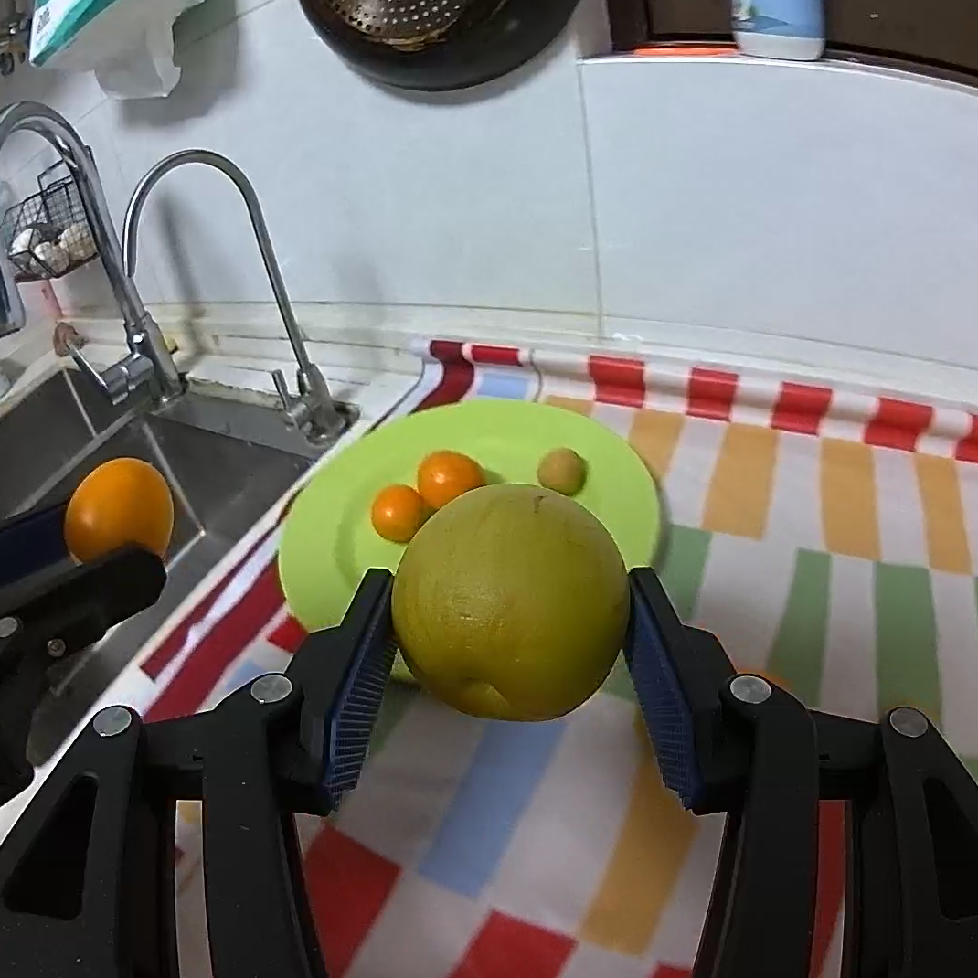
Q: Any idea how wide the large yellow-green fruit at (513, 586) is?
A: 45 millimeters wide.
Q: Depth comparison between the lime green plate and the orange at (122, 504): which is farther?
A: The lime green plate is more distant.
